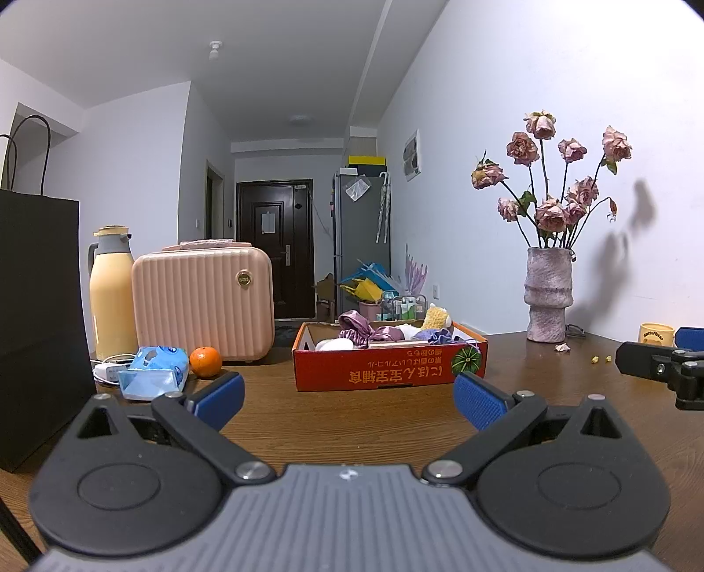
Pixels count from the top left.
What distance separates point (403,146) from the camera?
[1] 9 feet
[2] 13 feet
[3] 6 feet

1

Point (115,117) — depth?
[1] 2 feet
[2] 15 feet
[3] 4 feet
[4] 8 feet

4

camera to point (383,452) distance pls
Roughly is fine.

1 foot

distance from camera to point (408,231)?
[1] 4 feet
[2] 6 feet
[3] 2 feet
[4] 9 feet

4

How long would a straight line from point (383,452) to point (570,497) be? Roughly is fine.

1 foot

Estimate how far point (403,146) lies from point (115,117) in the physical scene.
[1] 20 feet
[2] 9 feet

2

At what distance from the camera does point (169,85) appear?
[1] 4 feet
[2] 8 feet

2

